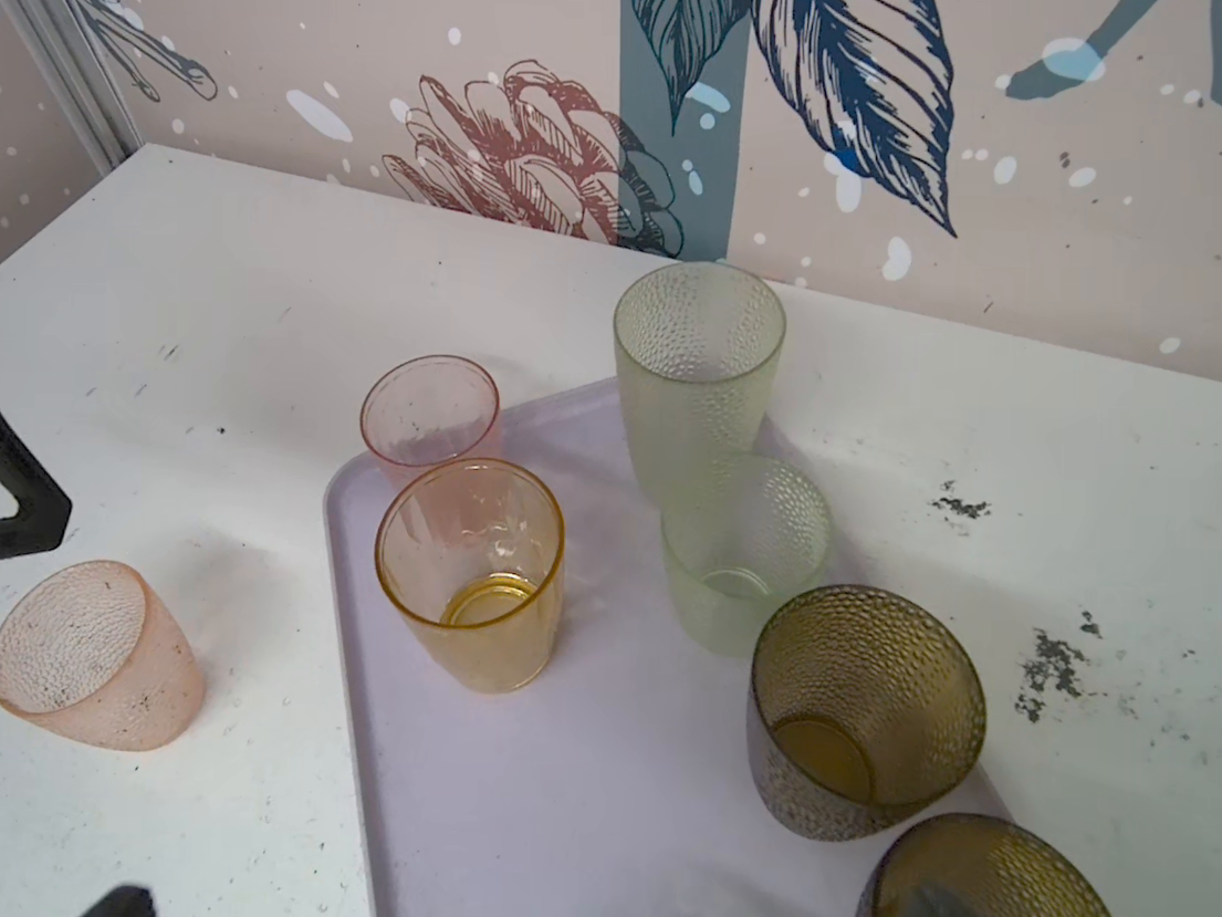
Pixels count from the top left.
If the amber tumbler seen at (1013, 881) and the tall frosted tumbler seen at (697, 323) swapped places, on which side of the tall frosted tumbler seen at (697, 323) would the amber tumbler seen at (1013, 881) then be in the image, right or left?
Left.

Is a small leftward camera yaw a good way to centre the amber tumbler seen at (1013, 881)?
No.

Reading the photo as a north-up map, which of the amber tumbler seen at (1013, 881) or the tall frosted tumbler seen at (697, 323) would you reach first when walking in from its southern edge?
The amber tumbler.

